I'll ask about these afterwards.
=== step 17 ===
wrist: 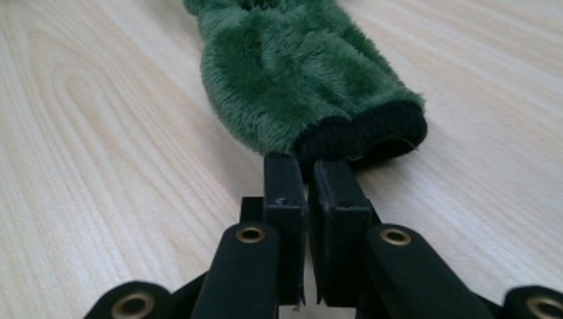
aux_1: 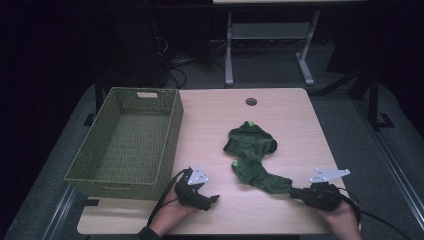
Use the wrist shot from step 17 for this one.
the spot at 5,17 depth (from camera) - 7.9 in.
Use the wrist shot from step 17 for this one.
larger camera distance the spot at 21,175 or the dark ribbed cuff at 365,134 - The spot at 21,175.
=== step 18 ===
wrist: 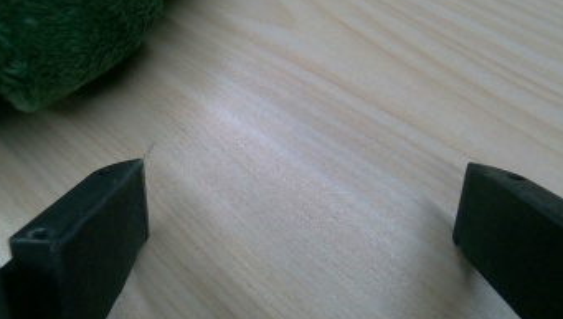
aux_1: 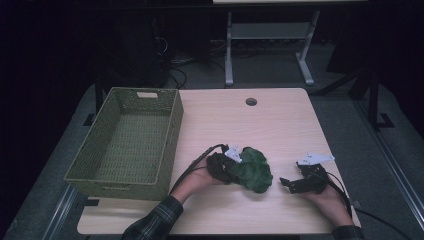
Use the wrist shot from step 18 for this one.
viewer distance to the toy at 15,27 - 3.6 in.
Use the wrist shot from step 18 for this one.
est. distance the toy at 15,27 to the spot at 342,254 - 4.2 in.
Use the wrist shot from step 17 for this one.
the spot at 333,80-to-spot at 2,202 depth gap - 1.6 in.
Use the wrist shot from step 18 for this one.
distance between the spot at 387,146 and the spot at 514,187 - 1.9 in.
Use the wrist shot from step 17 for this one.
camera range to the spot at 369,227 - 2.9 in.
